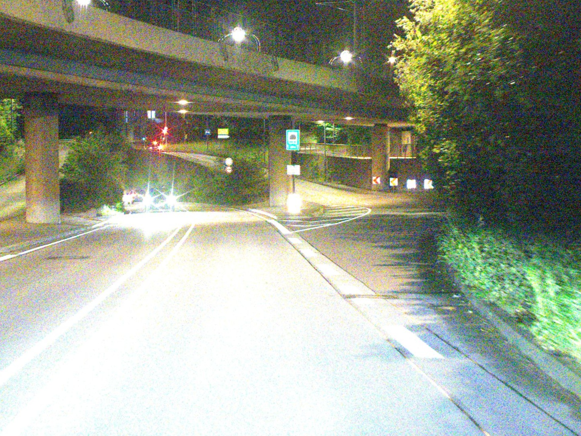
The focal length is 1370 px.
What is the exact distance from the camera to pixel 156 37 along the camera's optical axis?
46.7 meters

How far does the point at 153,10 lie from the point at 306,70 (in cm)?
1807

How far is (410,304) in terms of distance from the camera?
18.9 m

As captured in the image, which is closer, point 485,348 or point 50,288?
point 485,348

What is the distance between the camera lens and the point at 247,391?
1066cm

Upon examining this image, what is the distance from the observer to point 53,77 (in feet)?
143

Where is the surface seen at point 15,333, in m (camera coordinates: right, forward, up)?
(-2.98, 14.81, -1.25)

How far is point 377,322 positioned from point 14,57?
26457 millimetres

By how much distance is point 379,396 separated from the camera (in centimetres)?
1042

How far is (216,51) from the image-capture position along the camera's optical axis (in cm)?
5351

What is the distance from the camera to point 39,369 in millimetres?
11856

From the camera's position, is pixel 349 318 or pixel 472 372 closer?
pixel 472 372

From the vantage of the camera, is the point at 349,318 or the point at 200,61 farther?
the point at 200,61

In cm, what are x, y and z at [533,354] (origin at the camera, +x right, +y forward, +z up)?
(222, 1261, -124)

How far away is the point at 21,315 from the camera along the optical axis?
16822 mm

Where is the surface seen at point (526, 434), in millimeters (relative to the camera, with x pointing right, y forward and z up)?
(1502, 8793, -1374)

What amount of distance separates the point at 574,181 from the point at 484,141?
3.86 m

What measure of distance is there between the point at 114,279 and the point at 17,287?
2414mm

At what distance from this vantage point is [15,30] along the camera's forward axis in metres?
37.8

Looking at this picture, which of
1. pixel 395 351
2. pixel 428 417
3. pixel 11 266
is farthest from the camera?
pixel 11 266

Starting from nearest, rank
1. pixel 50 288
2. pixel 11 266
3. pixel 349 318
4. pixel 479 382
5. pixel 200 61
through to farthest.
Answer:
pixel 479 382
pixel 349 318
pixel 50 288
pixel 11 266
pixel 200 61

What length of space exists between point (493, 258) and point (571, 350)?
22.6 ft

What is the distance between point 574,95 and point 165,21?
123ft
